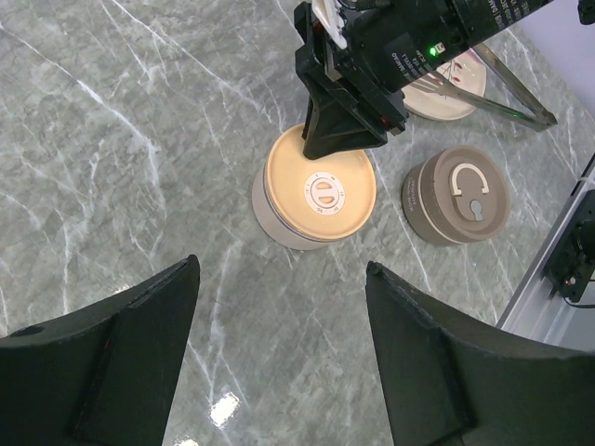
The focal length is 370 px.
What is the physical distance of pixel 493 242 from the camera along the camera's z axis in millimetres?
502

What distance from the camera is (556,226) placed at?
554 mm

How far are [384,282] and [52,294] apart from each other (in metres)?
0.313

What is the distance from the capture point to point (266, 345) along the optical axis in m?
0.367

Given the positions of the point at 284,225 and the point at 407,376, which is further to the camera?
the point at 284,225

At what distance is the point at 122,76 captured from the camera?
374 mm

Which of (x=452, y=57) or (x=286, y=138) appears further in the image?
(x=286, y=138)

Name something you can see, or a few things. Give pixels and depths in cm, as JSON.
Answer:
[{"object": "pale plate", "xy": [456, 101], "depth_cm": 52.4}]

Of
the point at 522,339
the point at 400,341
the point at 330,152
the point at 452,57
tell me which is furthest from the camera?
the point at 330,152

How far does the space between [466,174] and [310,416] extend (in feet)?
1.050

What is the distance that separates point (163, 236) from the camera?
1.166 feet

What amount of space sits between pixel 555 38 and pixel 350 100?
2.096ft

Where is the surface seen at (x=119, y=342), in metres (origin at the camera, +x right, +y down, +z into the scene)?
(-0.041, 0.027, 0.084)

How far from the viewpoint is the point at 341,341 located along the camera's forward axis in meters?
0.396

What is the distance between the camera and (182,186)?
37.2cm

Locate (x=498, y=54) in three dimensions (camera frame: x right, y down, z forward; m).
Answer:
(0.336, -0.284, 0.597)

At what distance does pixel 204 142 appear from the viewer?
0.390m
